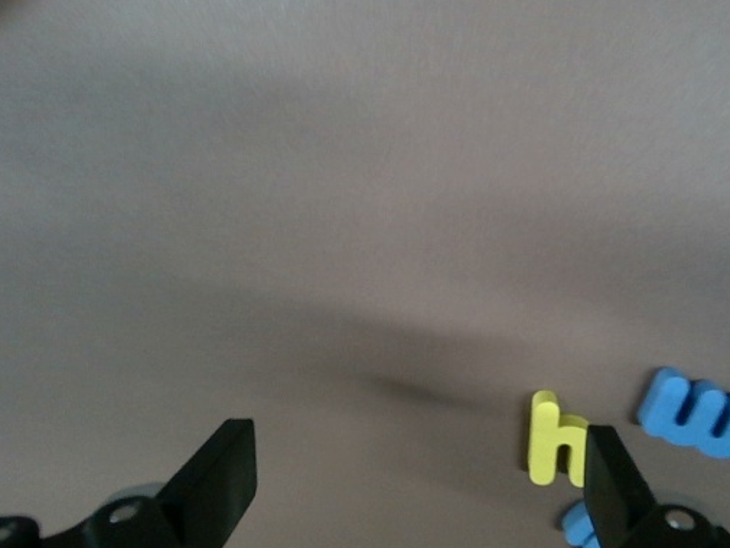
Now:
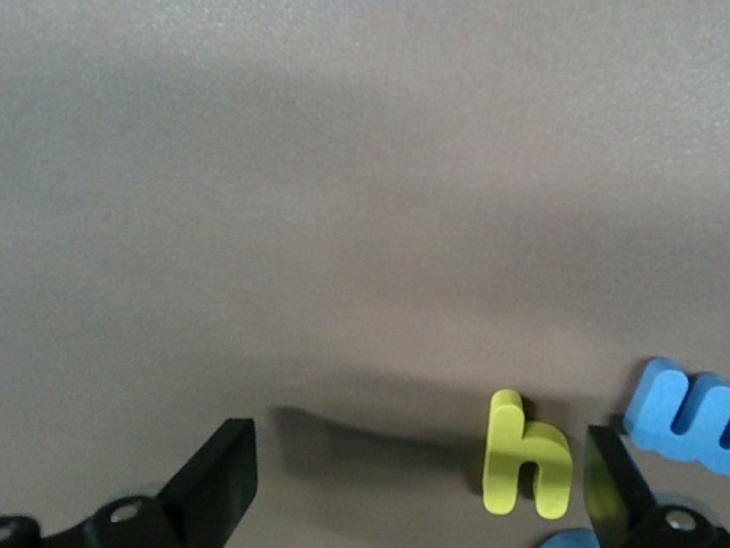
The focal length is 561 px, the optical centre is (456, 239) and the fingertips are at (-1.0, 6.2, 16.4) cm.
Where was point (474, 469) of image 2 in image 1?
[519, 444]
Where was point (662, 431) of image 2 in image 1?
[668, 423]
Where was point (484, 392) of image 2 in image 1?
[513, 378]
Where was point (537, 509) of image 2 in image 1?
[570, 480]
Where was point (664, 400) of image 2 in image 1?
[669, 399]
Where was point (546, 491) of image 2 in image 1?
[576, 464]
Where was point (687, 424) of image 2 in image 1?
[687, 418]
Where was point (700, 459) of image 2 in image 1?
[696, 444]
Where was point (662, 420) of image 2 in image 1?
[668, 414]
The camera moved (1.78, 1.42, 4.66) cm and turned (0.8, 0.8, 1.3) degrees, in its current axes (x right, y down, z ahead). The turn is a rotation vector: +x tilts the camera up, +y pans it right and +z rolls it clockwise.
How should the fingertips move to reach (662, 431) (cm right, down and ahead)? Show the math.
Same point in image 1: (668, 423)
Lens distortion: small
Corrected for the turn = (668, 423) rotated by (-0.8, -0.8, -1.3) degrees = (664, 426)
Parallax in y = 426 - 431 = -5 px, too small to triangulate
Depth ≈ 14.6 cm
Right of the camera = (x - centre x) × depth / focal length = (662 - 456) × 14.6 / 561 = 5.4 cm
Down from the camera = (y - centre y) × depth / focal length = (431 - 239) × 14.6 / 561 = 5.0 cm
From the fingertips = (right, down, depth) - fingertips = (5.4, 5.0, 14.6) - (-1.0, 6.2, 16.4) = (6.4, -1.2, -1.8) cm
Would closing now pinch that exact spot? no
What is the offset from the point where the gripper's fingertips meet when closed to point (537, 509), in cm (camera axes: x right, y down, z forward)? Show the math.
Same point in image 1: (570, 480)
Lens distortion: small
Corrected for the turn = (570, 480) rotated by (-0.8, -0.8, -1.3) degrees = (568, 486)
Parallax in x = 568 - 537 = 31 px
Pixels from centre = 568 - 456 = 112 px
Depth = (focal length × move right - pixels from centre × move ahead) / parallax = (561 × 1.78 - 112 × 4.66) / 31 = (998.58 - 521.92) / 31 = 476.66 / 31 = 15.4 cm
Right of the camera = (x - centre x) × depth / focal length = (537 - 456) × 15.4 / 561 = 2.2 cm
Down from the camera = (y - centre y) × depth / focal length = (509 - 239) × 15.4 / 561 = 7.4 cm
From the fingertips = (right, down, depth) - fingertips = (2.2, 7.4, 15.4) - (-1.0, 6.2, 16.4) = (3.2, 1.2, -1.0) cm
Would closing now pinch that exact spot? maybe
